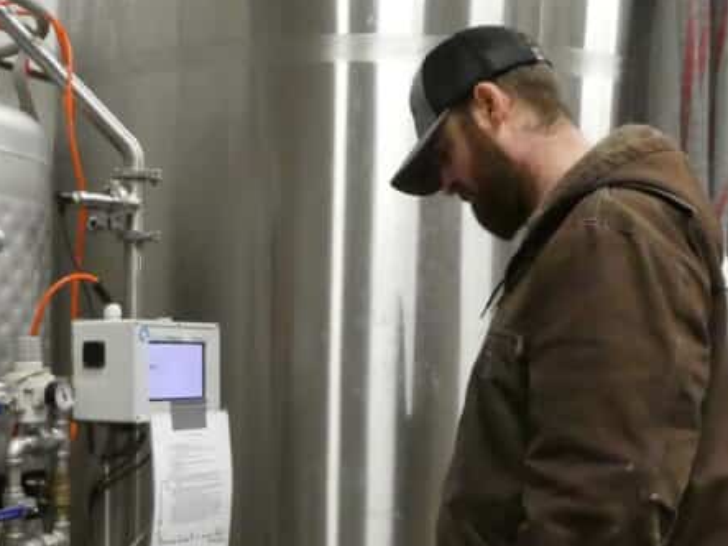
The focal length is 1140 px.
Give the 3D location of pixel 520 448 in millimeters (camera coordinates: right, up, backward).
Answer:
(170, -193, -1256)

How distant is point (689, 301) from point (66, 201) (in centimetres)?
80

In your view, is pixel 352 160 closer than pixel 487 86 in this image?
No

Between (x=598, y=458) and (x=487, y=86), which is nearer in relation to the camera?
(x=598, y=458)

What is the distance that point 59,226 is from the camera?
2.01 m

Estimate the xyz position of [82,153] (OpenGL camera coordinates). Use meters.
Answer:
(-0.50, 0.21, -2.02)

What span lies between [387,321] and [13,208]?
0.66 metres

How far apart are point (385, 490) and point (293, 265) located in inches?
15.2

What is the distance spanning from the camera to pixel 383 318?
1.80 metres

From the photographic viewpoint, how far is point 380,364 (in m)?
1.79

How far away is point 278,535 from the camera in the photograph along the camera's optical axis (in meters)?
1.79

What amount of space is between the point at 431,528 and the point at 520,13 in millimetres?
831

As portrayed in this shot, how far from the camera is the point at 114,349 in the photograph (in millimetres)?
1392

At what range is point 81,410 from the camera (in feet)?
4.63

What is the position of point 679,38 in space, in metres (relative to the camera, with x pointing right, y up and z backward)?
(0.53, 0.39, -2.00)

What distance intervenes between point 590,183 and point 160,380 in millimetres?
577

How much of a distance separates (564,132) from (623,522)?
50 cm

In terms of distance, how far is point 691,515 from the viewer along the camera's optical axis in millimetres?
1242

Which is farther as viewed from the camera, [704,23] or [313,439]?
[704,23]

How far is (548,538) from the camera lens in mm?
1118

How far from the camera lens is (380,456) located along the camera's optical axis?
179 centimetres

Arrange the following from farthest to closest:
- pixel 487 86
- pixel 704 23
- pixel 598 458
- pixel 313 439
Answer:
1. pixel 704 23
2. pixel 313 439
3. pixel 487 86
4. pixel 598 458

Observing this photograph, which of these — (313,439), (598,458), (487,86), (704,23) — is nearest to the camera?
(598,458)
